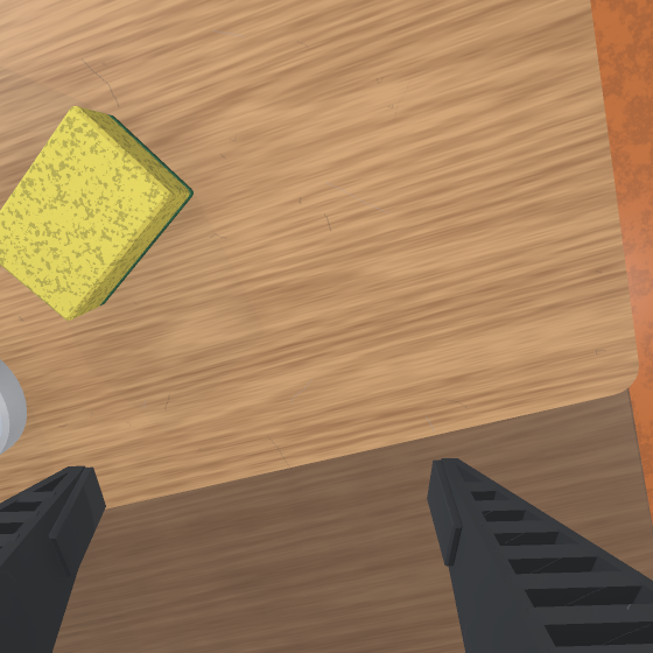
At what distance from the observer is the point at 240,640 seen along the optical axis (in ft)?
1.236

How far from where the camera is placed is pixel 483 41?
0.804ft

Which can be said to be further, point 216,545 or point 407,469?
point 216,545

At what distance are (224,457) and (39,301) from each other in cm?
15.7

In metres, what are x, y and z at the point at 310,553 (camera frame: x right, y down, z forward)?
(-0.011, 0.164, 0.347)

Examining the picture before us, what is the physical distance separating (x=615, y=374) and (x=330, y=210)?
0.198 meters

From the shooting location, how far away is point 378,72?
0.253 meters

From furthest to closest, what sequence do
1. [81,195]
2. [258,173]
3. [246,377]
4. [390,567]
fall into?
[390,567] > [246,377] > [258,173] > [81,195]

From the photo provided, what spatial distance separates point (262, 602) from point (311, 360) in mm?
201

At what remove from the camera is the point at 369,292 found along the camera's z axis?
28.8 cm

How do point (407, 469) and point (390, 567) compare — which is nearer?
point (407, 469)

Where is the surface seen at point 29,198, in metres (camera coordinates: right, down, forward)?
(-0.153, -0.066, 0.247)

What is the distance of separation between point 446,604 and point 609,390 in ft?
0.638

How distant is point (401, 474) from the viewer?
1.058 feet

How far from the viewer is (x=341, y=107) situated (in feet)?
0.850

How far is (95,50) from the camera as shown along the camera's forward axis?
0.853 ft

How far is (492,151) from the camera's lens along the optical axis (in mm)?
260

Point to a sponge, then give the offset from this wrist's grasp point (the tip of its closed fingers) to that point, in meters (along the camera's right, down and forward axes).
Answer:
[86,212], offset (-0.111, -0.092, 0.143)
